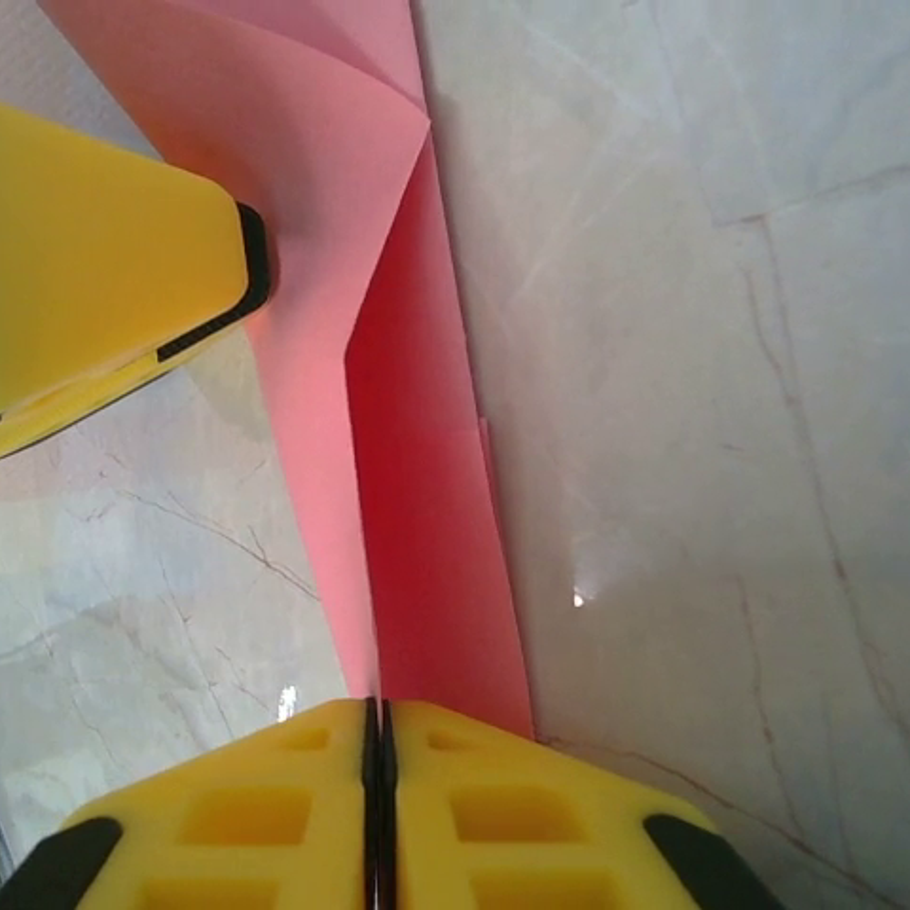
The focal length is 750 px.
How far should you strafe to line up with the pink paper @ (x=291, y=99) (cm)? -> left by 1.2 cm
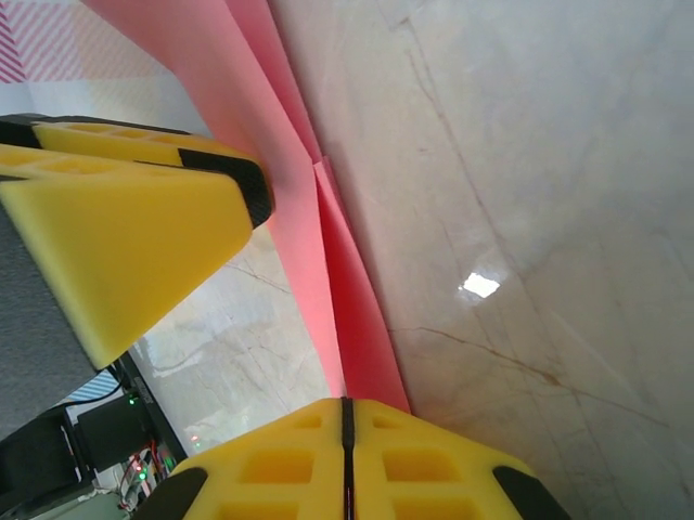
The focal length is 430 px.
How far should you strafe to line up with the pink sheet @ (x=220, y=46) (cm)? -> left by 3.2 cm
